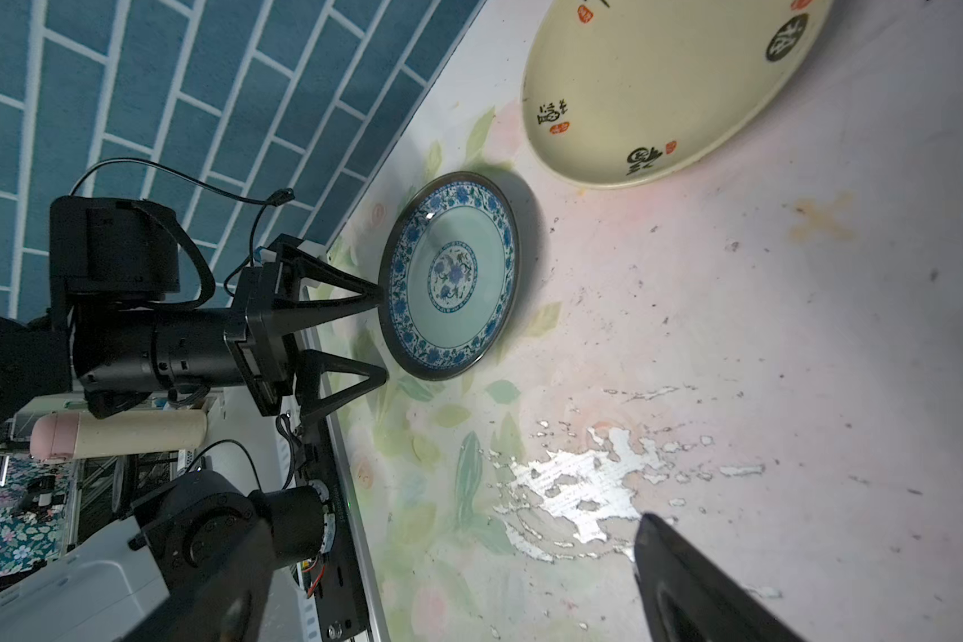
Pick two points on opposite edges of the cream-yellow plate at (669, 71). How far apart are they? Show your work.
Real size ≈ 14.3 cm
Edges: (523, 77), (790, 77)
Size in pixels = 790 − 523 = 267 px
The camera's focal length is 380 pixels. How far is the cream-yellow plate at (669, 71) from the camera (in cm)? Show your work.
Depth = focal length × real size / size in pixels = 380 × 14.3 / 267 = 20.4 cm
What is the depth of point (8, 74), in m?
0.285
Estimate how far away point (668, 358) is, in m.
0.193
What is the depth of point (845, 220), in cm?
15.4
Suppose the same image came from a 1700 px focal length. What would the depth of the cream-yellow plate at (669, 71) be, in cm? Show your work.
Depth = focal length × real size / size in pixels = 1700 × 14.3 / 267 = 91.0 cm
